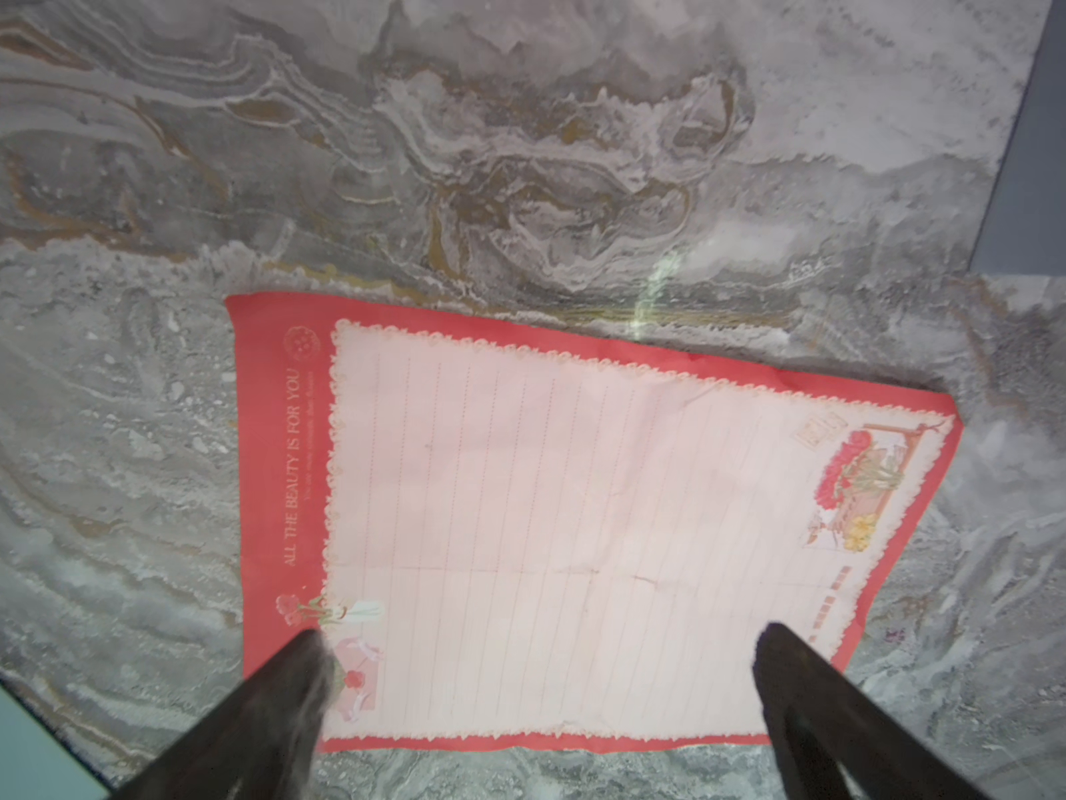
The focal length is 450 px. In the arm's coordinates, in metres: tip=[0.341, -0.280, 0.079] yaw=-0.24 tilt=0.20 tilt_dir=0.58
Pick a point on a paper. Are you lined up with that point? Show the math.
Paper: pixel (542, 515)
Where the gripper would land: (518, 484)
Offset right in the image ≈ 0.009 m
Offset up in the image ≈ -0.011 m
Image right, in the arm's axes = (cos(yaw), sin(yaw)) = (cos(-0.24), sin(-0.24)) = (0.971, -0.238)
Image up, in the arm's axes = (-sin(yaw), cos(yaw)) = (0.238, 0.971)
Move = offset right × image right + offset up × image up = 0.009 × (0.971, -0.238) + (-0.011) × (0.238, 0.971) = (0.006, -0.013) m
Goal = tip + move = (0.341, -0.280) + (0.006, -0.013) = (0.347, -0.293) m
Distance to move = √(0.006² + (-0.013)²) = 0.014 m
Lined up (within 0.02 m)? 0.014 < 0.02, so yes
